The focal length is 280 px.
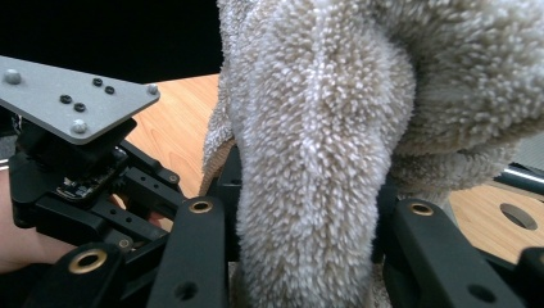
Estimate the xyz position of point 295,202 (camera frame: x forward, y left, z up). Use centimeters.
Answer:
(6.2, -0.5, -1.1)

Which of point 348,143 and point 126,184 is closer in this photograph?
point 348,143

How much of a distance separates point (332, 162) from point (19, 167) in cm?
17.2

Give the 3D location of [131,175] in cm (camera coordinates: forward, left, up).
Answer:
(18.8, 9.5, -1.5)

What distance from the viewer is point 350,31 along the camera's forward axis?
6.1cm

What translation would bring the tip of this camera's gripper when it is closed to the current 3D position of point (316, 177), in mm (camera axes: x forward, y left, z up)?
(-52, -1, 1)

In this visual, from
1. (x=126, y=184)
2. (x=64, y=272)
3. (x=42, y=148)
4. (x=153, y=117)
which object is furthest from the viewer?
(x=153, y=117)

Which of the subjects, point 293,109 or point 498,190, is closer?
point 293,109

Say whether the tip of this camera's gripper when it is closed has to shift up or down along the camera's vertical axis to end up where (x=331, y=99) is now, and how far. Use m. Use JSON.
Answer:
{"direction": "up", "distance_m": 0.018}

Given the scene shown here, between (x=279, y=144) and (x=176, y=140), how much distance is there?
36.0 cm

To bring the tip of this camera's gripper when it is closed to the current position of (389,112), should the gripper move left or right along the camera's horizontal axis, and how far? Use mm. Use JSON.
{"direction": "right", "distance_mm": 18}

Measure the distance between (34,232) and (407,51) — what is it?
195 mm

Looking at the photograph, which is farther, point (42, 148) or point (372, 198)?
point (42, 148)

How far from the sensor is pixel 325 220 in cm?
6.1

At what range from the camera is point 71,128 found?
127 millimetres

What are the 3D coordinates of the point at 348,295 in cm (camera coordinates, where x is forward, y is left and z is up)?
(6.4, -1.8, -3.3)

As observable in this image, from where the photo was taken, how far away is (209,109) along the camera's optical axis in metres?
0.48

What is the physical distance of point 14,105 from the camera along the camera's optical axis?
0.12 meters

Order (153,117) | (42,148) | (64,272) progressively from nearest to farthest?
(64,272) < (42,148) < (153,117)

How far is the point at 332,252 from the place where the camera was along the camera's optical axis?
63mm

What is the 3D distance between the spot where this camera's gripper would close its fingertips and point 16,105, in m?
0.12

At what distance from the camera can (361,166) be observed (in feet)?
0.20

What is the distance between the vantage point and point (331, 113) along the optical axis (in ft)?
0.20

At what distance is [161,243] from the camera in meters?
0.07

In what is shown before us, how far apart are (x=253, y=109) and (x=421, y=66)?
43mm

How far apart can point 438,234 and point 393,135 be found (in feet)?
0.08
